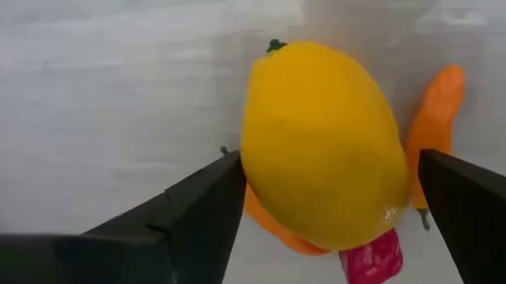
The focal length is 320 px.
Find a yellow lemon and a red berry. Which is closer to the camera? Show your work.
Yellow lemon: pixel (322, 144), depth ≈ 9.0 cm
Red berry: pixel (372, 258), depth ≈ 12.1 cm
Comparison: 9.0 < 12.1
Answer: yellow lemon
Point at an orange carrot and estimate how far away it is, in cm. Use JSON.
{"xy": [433, 129], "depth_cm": 11.6}
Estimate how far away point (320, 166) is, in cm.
9.1
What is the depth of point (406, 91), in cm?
11.9
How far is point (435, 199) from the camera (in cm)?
9.4
